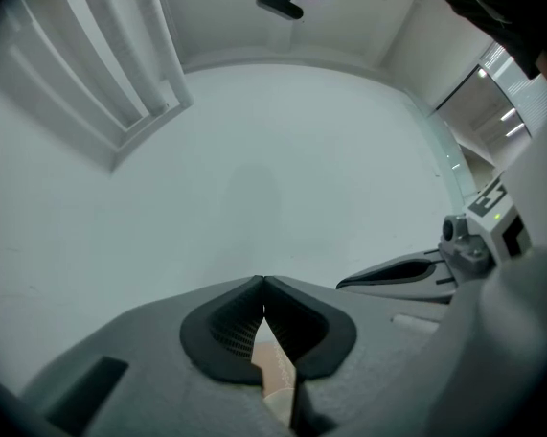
Of the spot at pixel x=267, y=212 and the spot at pixel x=275, y=104, the one nearer the lens is the spot at pixel x=267, y=212.
From the lens, the spot at pixel x=398, y=219 is about 65 cm away.
Between the spot at pixel x=273, y=172 and the spot at pixel x=283, y=95, the nearer to the camera turns out to be the spot at pixel x=273, y=172.
